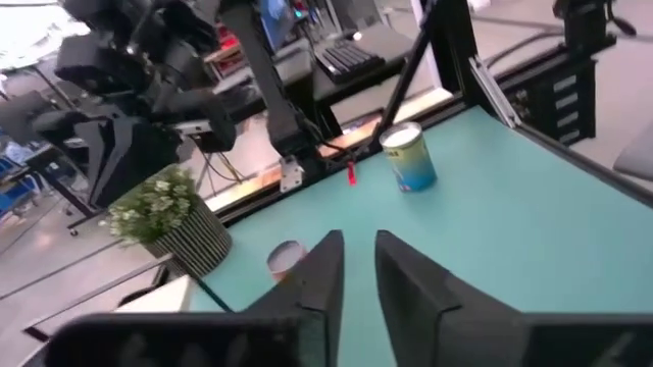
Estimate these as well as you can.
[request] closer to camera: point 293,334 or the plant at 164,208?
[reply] point 293,334
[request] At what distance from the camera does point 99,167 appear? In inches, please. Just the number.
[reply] 11.0
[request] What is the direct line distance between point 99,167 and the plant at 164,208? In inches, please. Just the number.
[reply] 11.2
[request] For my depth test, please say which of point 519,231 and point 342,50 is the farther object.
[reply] point 342,50
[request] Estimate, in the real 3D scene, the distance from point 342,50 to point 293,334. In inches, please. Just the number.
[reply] 52.8
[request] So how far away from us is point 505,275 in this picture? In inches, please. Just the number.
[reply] 14.7
